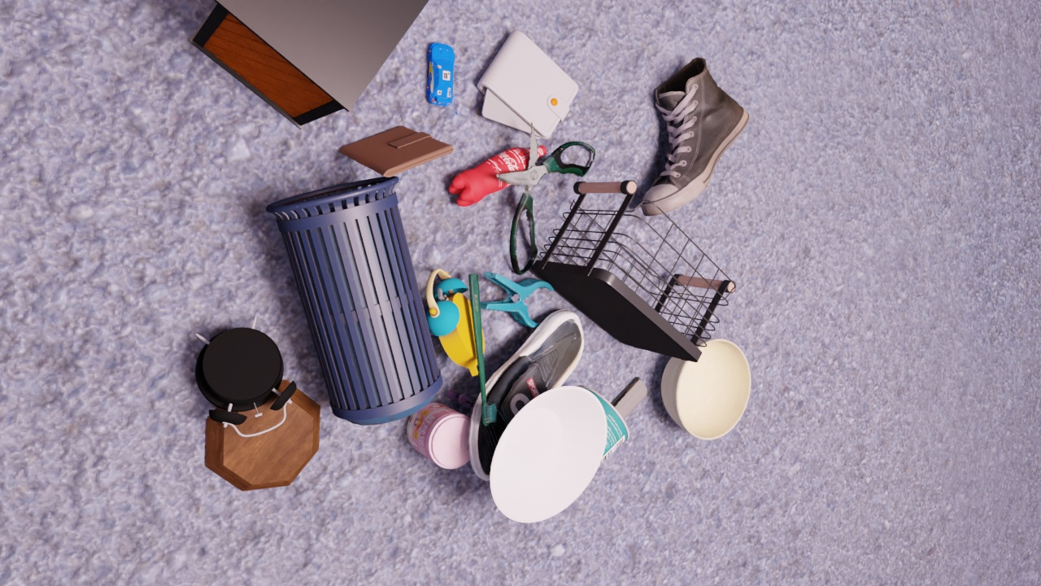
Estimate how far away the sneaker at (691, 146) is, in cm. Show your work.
Edge pixels: (722, 89), (643, 212)
Physical size parallel to the image plane ≈ 20.7 cm
Apparent size = √((722 − 643)² + (212 − 89)²) = 146 px
Focal length ≈ 750 px
Distance = focal length × physical size ÷ apparent size = 750 × 20.7 ÷ 146 = 106.3 cm
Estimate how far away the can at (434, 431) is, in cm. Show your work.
Edge pixels: (439, 403), (439, 467)
Physical size parallel to the image plane ≈ 7.8 cm
Apparent size = 467 − 403 = 64 px
Distance = focal length × physical size ÷ apparent size = 750 × 7.8 ÷ 64 = 91.4 cm
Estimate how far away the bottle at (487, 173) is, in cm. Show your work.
Edge pixels: (448, 191), (529, 150)
Physical size parallel to the image plane ≈ 11.4 cm
Apparent size = √((529 − 448)² + (191 − 150)²) = 91 px
Distance = focal length × physical size ÷ apparent size = 750 × 11.4 ÷ 91 = 94.0 cm
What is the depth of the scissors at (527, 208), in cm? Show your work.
Edge pixels: (588, 144), (513, 271)
Physical size parallel to the image plane ≈ 19.3 cm
Apparent size = √((588 − 513)² + (271 − 144)²) = 147 px
Distance = focal length × physical size ÷ apparent size = 750 × 19.3 ÷ 147 = 98.5 cm
